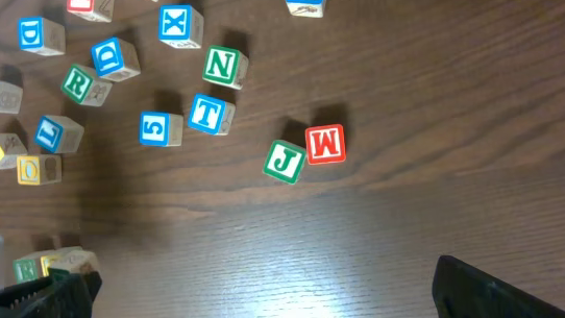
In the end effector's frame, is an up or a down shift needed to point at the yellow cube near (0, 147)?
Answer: down
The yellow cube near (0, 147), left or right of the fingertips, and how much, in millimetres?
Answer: left 273
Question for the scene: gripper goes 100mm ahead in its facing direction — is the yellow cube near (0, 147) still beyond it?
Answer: Yes.
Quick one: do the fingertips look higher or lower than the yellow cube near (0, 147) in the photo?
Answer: Lower.
